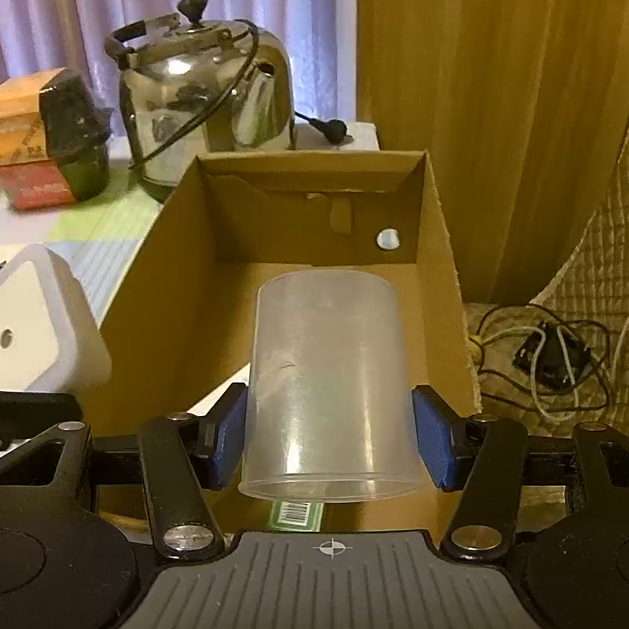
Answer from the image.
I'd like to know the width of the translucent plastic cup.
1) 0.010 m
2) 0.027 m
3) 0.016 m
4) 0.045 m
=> 4)
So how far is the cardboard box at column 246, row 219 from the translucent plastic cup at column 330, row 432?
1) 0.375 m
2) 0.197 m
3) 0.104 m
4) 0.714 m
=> 1)
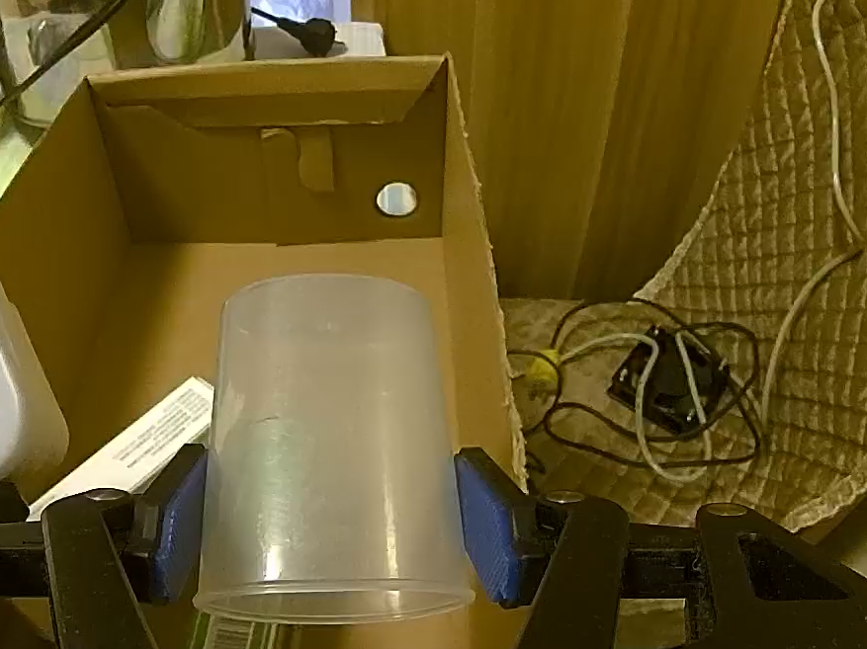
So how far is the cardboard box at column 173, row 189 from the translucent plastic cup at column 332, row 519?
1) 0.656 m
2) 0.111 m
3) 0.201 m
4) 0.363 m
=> 4)
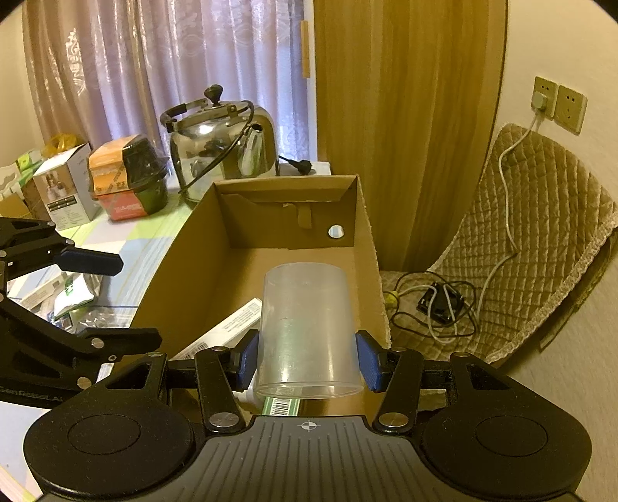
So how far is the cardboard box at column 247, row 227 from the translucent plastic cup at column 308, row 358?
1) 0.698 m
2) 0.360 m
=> 2)
